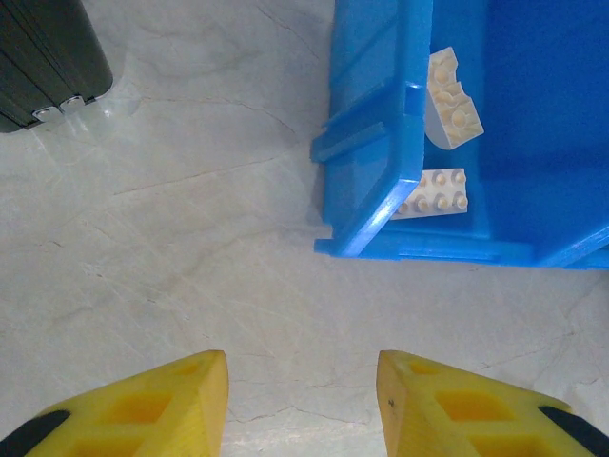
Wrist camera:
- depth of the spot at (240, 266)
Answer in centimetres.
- ~23.7 centimetres
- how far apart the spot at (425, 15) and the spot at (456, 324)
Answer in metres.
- ~0.225 metres
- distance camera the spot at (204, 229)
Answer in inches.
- ~9.1 inches
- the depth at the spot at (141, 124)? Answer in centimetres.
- ~21.8 centimetres
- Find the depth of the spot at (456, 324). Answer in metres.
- ~0.290 metres
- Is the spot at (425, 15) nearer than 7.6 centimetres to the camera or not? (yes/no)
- No
